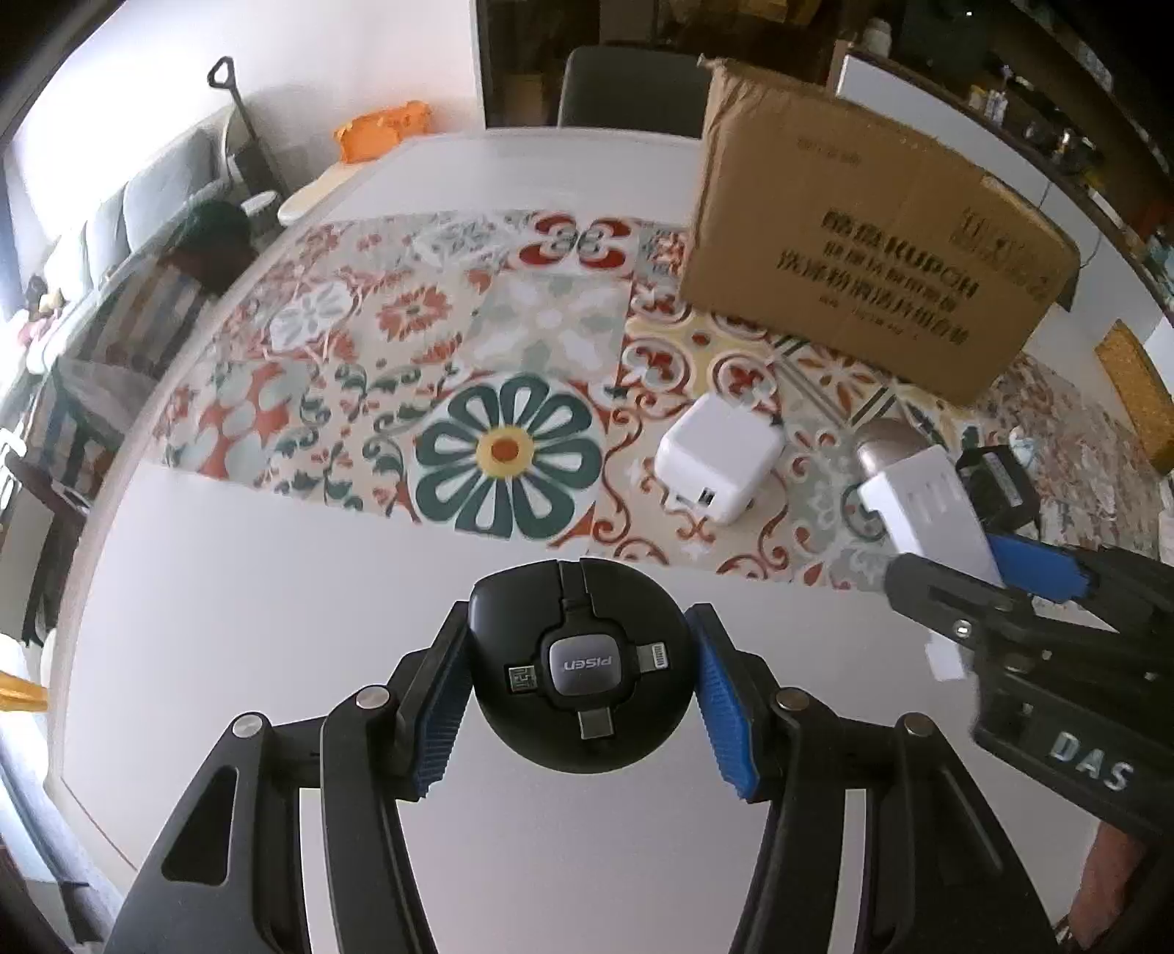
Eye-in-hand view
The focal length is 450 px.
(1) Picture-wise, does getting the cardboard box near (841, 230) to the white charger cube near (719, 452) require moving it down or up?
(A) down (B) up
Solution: (A) down
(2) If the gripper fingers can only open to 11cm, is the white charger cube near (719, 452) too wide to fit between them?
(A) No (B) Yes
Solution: (A) No
